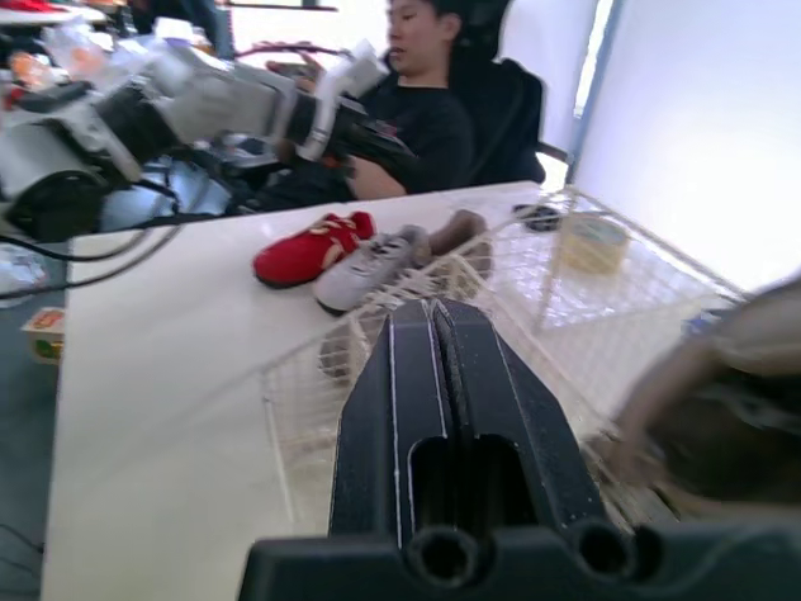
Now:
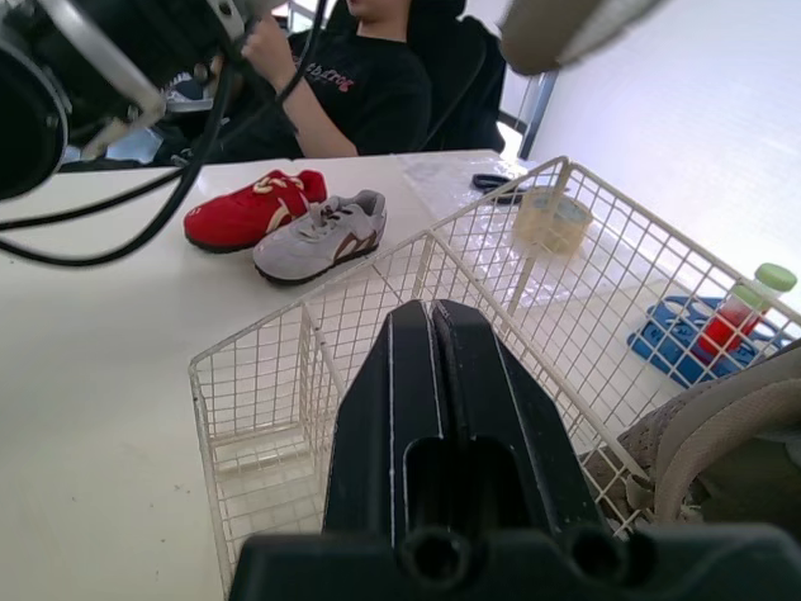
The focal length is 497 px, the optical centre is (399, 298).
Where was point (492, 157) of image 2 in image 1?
[532, 188]
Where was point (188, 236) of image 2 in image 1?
[256, 275]
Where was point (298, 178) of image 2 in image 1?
[349, 219]
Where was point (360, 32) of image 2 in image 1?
[402, 83]
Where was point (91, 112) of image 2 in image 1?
moved
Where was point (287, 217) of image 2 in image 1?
[341, 254]
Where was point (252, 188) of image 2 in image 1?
[309, 230]
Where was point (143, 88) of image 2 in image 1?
moved
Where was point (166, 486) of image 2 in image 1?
[245, 486]
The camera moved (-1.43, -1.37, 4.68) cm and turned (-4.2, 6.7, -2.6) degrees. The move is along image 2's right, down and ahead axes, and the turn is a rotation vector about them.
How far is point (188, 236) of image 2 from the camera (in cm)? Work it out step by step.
Match in image 1: (256, 275)
Lens distortion: small
Without the rotation = (256, 275) rotated by (4.2, -6.7, 2.6) degrees = (191, 228)
Parallax in y = 228 − 236 = -8 px, too small to triangulate
Depth by eye ≈ 52.0 cm
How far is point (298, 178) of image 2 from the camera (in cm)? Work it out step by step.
Match in image 1: (349, 219)
Lens distortion: small
Without the rotation = (349, 219) rotated by (4.2, -6.7, 2.6) degrees = (293, 176)
Parallax in x = 293 − 298 = -5 px, too small to triangulate
Depth by eye ≈ 58.2 cm
